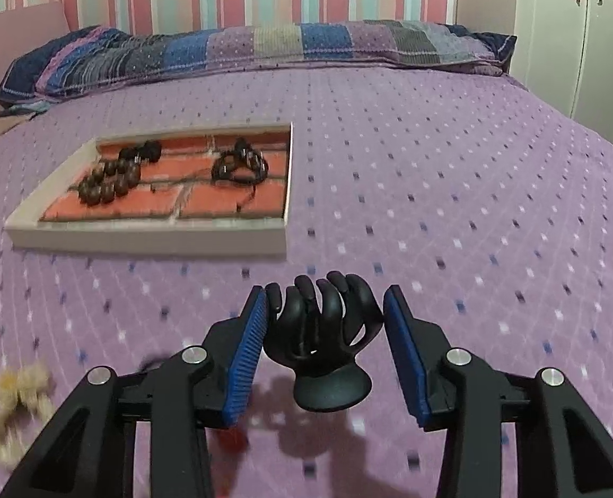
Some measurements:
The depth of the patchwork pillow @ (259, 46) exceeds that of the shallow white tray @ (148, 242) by 66 cm.
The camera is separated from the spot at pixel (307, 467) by 14 cm.
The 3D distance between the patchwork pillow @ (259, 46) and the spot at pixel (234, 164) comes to 77 cm.
